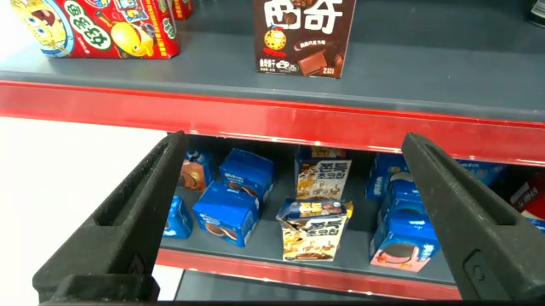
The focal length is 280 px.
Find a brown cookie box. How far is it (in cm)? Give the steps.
Pixel: (304, 34)
Edges: (255, 39), (348, 39)
Apparent size = 348 - 255 = 93 px
Actual size ≈ 8.6 cm
Distance from the camera = focal length × actual size / apparent size = 280 × 8.6 / 93 = 25.9 cm
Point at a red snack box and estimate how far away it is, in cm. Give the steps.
Pixel: (103, 25)
Edges: (29, 29), (175, 29)
Apparent size = 175 - 29 = 146 px
Actual size ≈ 14.8 cm
Distance from the camera = focal length × actual size / apparent size = 280 × 14.8 / 146 = 28.4 cm
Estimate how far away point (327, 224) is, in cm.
45.8
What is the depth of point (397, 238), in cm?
46.6
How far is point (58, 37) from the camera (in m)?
0.288
